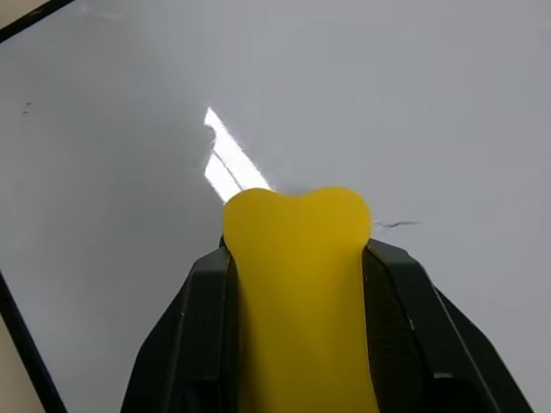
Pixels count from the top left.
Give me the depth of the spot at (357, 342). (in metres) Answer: 0.086 m.
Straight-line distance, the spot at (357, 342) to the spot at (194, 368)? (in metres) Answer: 0.037 m.
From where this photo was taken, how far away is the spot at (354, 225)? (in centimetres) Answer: 9.6 cm.
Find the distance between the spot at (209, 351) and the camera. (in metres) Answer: 0.064 m.
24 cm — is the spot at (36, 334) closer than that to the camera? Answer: Yes.
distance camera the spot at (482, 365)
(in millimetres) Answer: 64 mm.
